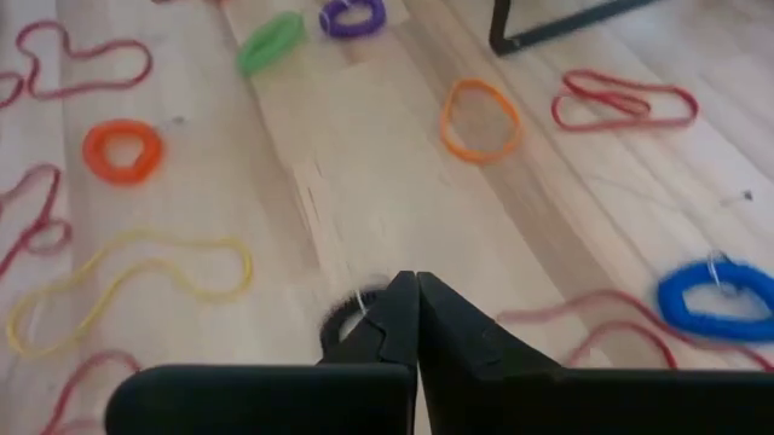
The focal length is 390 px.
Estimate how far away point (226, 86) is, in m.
0.29
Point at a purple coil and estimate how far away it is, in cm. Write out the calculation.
Location: (340, 30)
Opposite edges: (319, 19), (386, 19)
Span in pixels = 386 - 319 = 67 px
Physical span ≈ 5.2 cm
Distance = focal length · physical span / span in pixels = 390 · 5.2 / 67 = 30.3 cm
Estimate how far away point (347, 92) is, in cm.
27.7
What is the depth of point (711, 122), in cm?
24.4
